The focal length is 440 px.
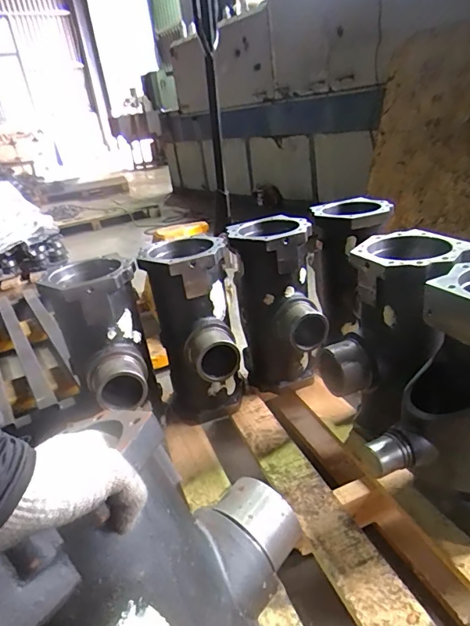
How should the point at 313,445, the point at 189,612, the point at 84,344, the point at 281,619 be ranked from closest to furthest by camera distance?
the point at 189,612
the point at 281,619
the point at 84,344
the point at 313,445

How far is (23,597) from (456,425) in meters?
0.54

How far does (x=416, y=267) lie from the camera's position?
2.323ft

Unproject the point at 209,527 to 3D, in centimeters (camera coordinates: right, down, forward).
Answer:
(-2.6, 22.1, 44.6)

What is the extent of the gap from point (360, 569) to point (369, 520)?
178 mm

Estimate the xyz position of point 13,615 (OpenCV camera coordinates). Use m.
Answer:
(-0.144, 0.197, 0.281)

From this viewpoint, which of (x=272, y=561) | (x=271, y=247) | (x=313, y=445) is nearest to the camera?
(x=272, y=561)

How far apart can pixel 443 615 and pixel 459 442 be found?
33.9cm

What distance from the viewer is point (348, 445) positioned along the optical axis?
939 mm

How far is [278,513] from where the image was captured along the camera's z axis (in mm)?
480

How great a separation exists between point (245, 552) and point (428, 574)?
515 millimetres

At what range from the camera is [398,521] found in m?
0.85

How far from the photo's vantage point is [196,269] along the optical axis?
924 mm

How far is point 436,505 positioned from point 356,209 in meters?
0.68

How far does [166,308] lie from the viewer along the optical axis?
945 millimetres

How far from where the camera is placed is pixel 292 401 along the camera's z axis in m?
1.17

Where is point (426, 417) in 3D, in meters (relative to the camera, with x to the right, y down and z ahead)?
(0.264, 0.145, 0.601)

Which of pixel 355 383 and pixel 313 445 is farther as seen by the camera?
pixel 313 445

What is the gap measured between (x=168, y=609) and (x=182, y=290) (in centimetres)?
64.7

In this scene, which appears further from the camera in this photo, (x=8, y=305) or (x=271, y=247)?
(x=8, y=305)

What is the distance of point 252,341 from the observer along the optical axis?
3.827 feet

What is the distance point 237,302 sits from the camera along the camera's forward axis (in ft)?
3.82

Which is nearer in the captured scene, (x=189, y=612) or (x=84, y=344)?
(x=189, y=612)
